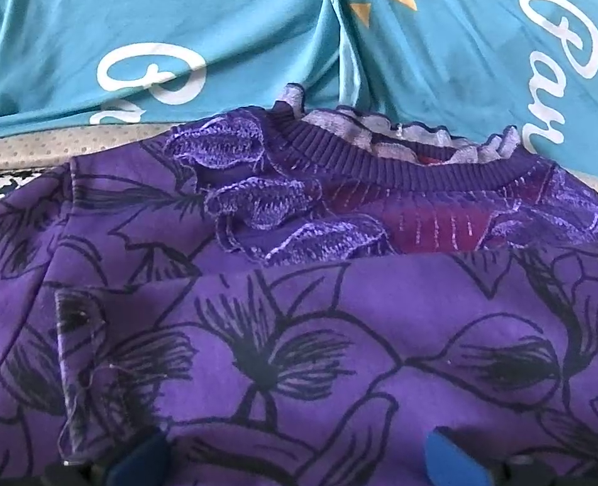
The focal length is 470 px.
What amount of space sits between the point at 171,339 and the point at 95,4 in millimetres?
242

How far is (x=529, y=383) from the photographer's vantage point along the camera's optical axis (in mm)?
171

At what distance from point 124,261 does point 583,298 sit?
0.727 feet

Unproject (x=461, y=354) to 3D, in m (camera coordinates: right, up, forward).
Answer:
(0.066, -0.044, 0.179)

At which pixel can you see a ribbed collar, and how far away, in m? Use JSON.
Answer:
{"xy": [388, 168], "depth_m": 0.269}

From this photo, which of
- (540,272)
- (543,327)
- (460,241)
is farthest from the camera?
(460,241)

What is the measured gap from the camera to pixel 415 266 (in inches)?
7.90

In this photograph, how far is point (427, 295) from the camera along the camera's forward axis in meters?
0.194

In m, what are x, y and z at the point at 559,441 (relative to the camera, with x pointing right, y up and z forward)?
(0.101, -0.072, 0.150)

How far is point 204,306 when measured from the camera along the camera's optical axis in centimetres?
18.6

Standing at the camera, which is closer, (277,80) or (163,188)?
(163,188)

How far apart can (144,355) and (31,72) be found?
0.246 meters

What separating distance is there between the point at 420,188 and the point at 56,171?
0.204 metres

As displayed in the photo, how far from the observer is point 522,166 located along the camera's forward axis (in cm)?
28.5

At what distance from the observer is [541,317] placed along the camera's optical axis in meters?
0.191

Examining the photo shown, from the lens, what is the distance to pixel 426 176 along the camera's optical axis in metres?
0.269

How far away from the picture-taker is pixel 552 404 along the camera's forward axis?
0.165 metres

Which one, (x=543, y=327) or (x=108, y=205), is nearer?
(x=543, y=327)
